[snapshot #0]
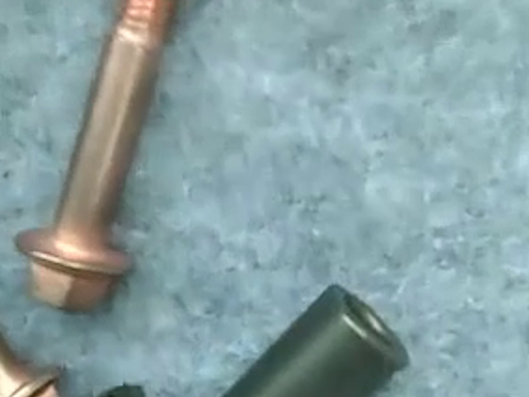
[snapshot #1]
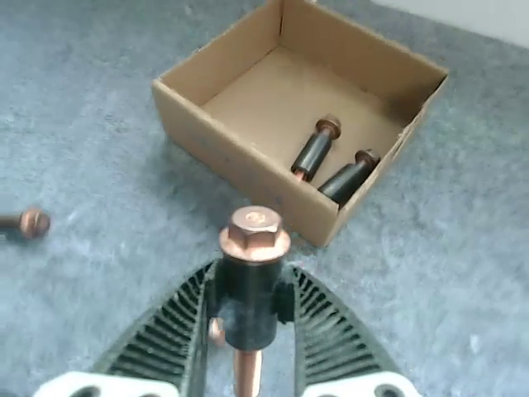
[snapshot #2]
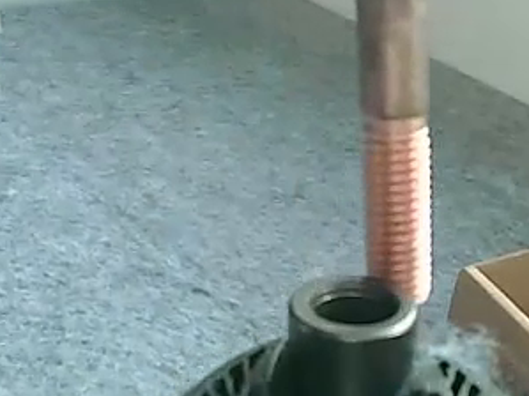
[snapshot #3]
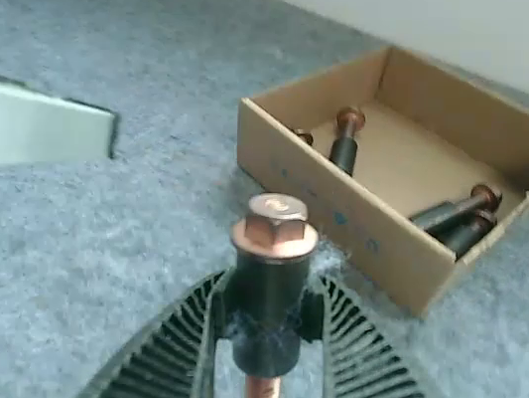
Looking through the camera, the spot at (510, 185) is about 31 cm away.
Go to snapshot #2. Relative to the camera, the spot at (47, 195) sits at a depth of 41 cm.
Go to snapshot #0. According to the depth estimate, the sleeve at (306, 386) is 14 cm from the camera.
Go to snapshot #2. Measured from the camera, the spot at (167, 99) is 51 cm away.
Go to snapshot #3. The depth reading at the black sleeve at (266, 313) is 11 cm.
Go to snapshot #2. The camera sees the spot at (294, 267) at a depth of 37 cm.
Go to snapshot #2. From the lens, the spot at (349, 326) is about 11 cm away.
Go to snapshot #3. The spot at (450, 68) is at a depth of 42 cm.
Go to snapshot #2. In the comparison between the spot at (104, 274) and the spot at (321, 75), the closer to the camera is the spot at (104, 274).
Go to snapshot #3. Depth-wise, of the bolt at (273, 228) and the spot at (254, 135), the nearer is the bolt at (273, 228).
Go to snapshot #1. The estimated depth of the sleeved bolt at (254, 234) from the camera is 11 cm.
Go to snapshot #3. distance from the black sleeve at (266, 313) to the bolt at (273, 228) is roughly 2 cm
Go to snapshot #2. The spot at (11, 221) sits 39 cm from the camera.
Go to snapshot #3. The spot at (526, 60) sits 39 cm from the camera.
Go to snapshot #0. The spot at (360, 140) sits 14 cm from the camera.
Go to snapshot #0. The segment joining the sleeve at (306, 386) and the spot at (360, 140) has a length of 4 cm.
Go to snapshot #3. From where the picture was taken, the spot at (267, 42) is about 44 cm away.
